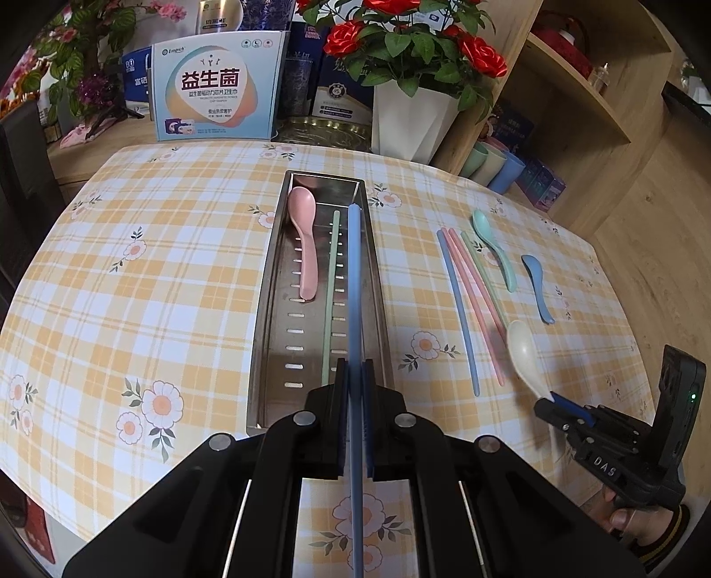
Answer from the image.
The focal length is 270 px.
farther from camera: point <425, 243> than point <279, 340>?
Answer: yes
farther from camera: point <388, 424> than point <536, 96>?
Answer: no
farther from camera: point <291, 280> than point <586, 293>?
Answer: no
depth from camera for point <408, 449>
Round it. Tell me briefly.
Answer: That's 3 in.
